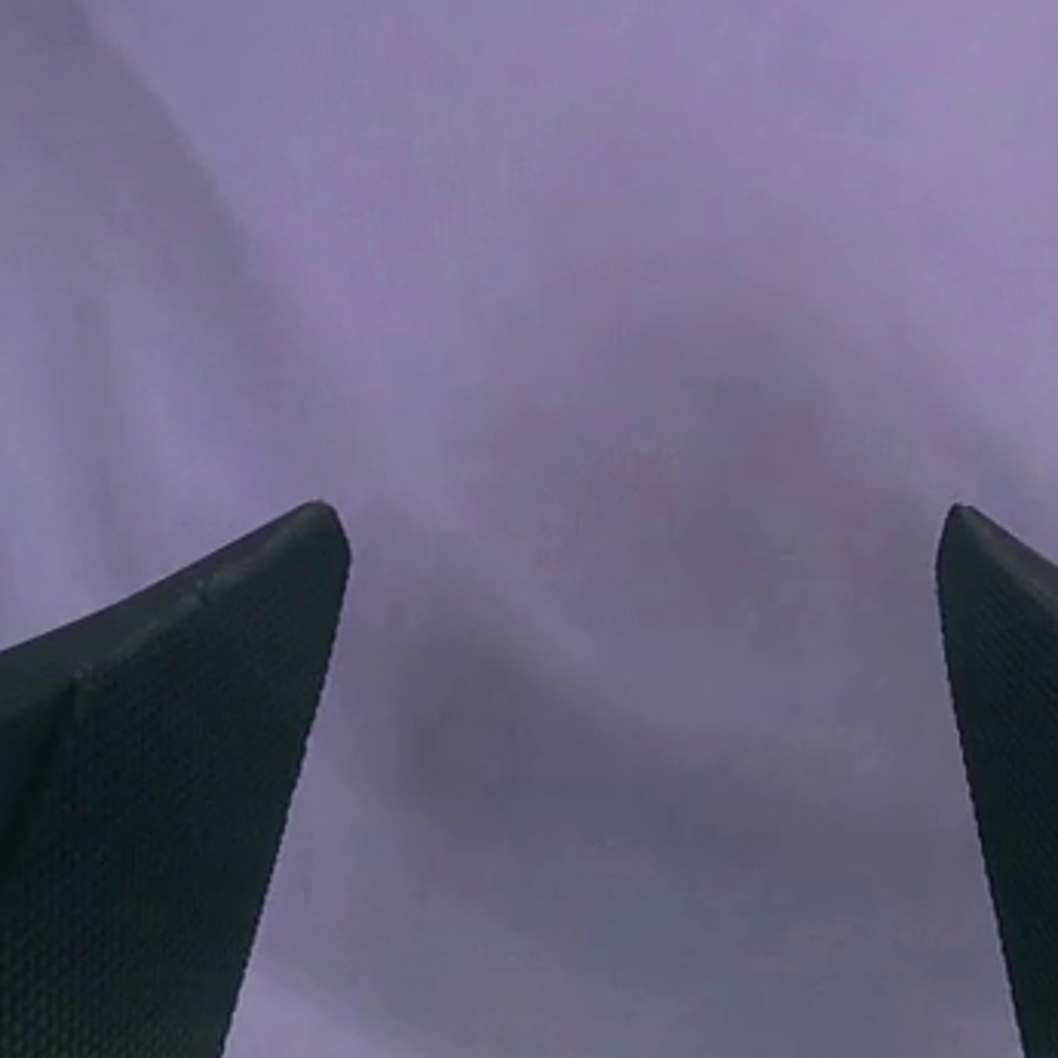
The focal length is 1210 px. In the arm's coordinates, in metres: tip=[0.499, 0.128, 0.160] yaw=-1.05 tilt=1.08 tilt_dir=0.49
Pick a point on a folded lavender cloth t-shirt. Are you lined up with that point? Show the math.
Folded lavender cloth t-shirt: at (590, 170)
Spot straight below the gripper: (627, 552)
Offset right in the image ~ -0.007 m
Offset up in the image ~ 0.063 m
Image right, in the arm's axes = (cos(yaw), sin(yaw)) = (cos(-1.05), sin(-1.05)) = (0.498, -0.867)
Image up, in the arm's axes = (-sin(yaw), cos(yaw)) = (0.867, 0.498)
Move = offset right * image right + offset up * image up = -0.007 * (0.498, -0.867) + 0.063 * (0.867, 0.498) = (0.051, 0.037) m
Target = tip + move = (0.499, 0.128) + (0.051, 0.037) = (0.550, 0.165) m
Distance to move = sqrt(0.051**2 + 0.037**2) = 0.063 m
Lined up (within 0.02 m)? 0.063 >= 0.02, so no
